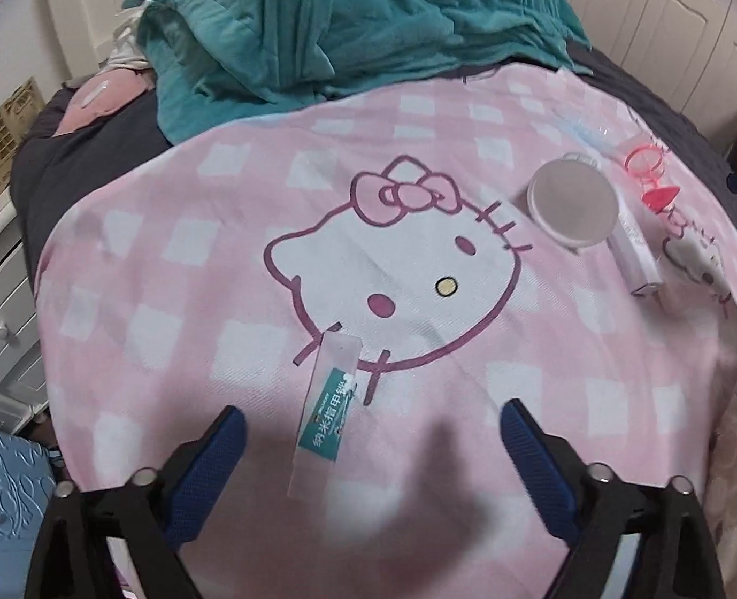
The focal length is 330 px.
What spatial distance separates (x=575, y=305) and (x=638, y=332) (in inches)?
2.51

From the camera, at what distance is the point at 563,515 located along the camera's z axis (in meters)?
0.06

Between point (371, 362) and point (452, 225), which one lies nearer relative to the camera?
point (371, 362)

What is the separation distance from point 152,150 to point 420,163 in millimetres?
239

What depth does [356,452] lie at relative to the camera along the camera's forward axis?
0.452ft

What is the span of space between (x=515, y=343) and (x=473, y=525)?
3.90 inches

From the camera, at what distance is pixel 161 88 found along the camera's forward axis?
0.28m

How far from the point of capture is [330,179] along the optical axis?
216 millimetres

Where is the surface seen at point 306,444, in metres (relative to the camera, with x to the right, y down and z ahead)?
(-0.029, 0.066, 0.138)

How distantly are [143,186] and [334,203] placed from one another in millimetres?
155

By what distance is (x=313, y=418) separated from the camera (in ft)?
0.47

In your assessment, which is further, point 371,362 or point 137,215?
point 137,215

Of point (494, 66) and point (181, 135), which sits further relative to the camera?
point (494, 66)

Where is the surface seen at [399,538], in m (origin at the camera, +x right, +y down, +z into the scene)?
(0.014, 0.107, 0.119)

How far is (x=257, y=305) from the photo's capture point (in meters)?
0.17

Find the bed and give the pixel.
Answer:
(566, 346)

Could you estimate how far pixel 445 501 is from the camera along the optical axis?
5.03 inches

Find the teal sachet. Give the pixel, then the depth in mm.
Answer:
(325,407), 147 mm

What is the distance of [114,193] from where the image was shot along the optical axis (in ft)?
0.64
